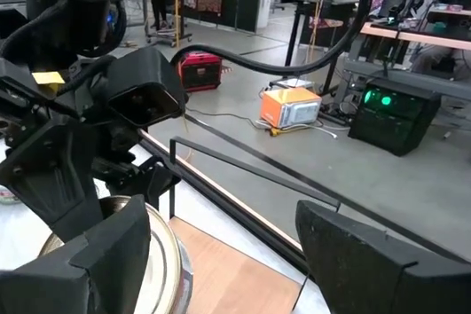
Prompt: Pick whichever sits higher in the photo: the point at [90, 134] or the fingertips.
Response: The point at [90, 134]

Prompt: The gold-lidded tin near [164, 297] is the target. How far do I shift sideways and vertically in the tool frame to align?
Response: Left: 29 mm; down: 65 mm

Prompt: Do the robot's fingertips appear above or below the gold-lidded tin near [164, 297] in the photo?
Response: Above

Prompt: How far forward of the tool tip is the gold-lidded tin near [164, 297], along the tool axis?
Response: Roughly 21 mm

